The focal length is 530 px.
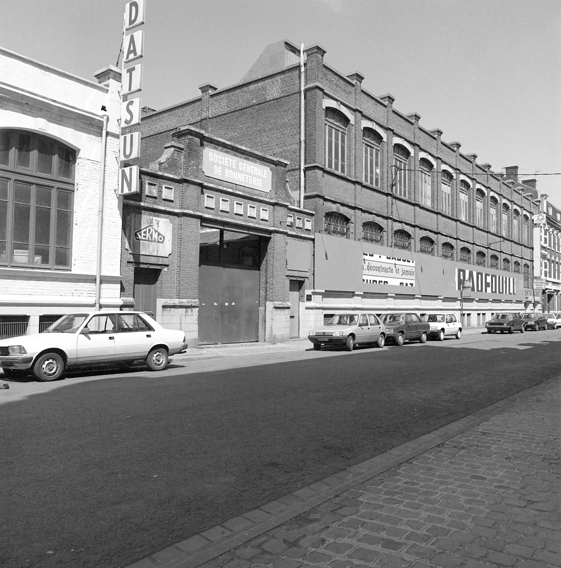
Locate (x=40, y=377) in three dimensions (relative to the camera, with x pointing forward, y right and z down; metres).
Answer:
(11.00, -4.94, 1.92)

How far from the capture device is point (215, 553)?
3477 millimetres

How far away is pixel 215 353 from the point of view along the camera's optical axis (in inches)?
722

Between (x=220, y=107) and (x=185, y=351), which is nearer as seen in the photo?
(x=185, y=351)

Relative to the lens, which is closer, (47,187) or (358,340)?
(47,187)

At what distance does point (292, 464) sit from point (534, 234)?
60390 millimetres

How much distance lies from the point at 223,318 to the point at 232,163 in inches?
249

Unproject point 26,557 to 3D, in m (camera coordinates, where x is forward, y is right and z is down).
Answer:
(3.40, -1.61, 1.74)

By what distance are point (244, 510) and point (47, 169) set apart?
581 inches

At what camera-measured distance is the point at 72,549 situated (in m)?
3.52

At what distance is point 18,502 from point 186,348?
388 inches

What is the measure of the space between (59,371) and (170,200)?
31.1ft

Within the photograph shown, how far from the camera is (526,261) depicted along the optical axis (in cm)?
5600

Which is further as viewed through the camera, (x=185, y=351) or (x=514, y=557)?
(x=185, y=351)

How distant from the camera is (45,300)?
51.4 ft

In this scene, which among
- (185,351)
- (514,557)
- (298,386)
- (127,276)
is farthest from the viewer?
(127,276)

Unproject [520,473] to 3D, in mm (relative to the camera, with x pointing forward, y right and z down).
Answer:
(5090, 2284, 1801)

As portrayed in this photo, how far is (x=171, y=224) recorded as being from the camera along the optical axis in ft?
63.5

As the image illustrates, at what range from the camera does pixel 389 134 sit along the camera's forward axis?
105ft

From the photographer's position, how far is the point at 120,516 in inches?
159

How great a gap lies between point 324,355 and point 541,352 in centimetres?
816

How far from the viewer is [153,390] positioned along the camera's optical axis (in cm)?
965

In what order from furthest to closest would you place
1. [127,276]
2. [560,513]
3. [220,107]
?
1. [220,107]
2. [127,276]
3. [560,513]
